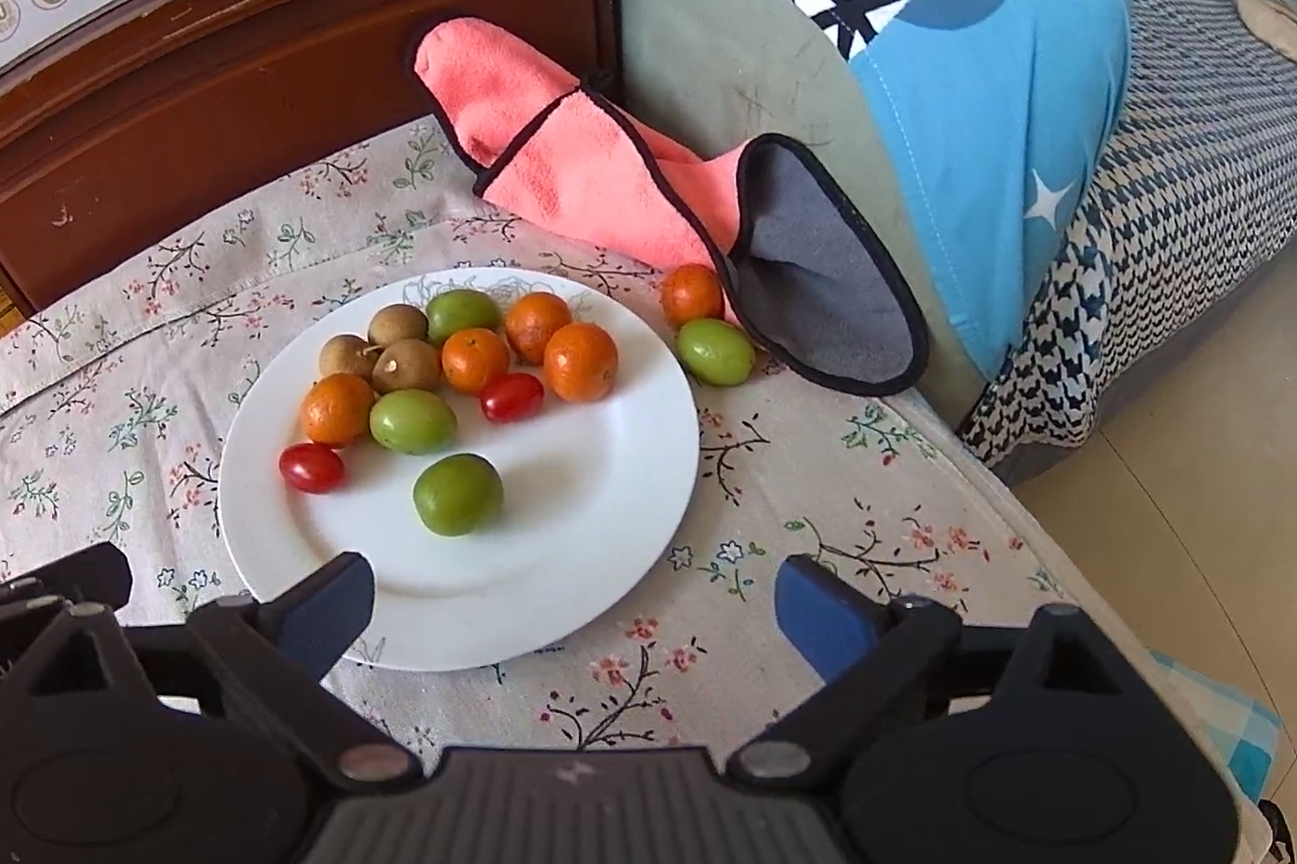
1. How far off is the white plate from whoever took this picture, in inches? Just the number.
10.6
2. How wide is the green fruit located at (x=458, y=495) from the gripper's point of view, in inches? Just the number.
1.3
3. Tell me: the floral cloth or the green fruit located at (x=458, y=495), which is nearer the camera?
green fruit
